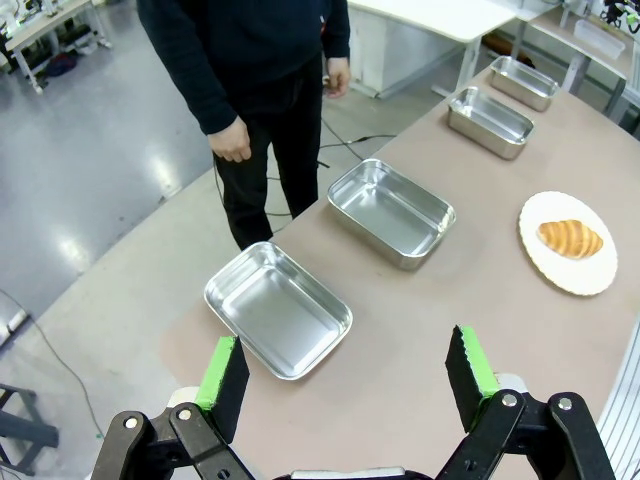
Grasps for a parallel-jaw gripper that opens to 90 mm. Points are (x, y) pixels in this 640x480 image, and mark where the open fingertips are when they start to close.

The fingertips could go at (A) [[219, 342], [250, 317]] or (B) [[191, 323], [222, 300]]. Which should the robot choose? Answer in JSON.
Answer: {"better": "A", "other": "slips"}

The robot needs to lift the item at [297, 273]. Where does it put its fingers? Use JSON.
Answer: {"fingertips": [[240, 351], [255, 337]]}

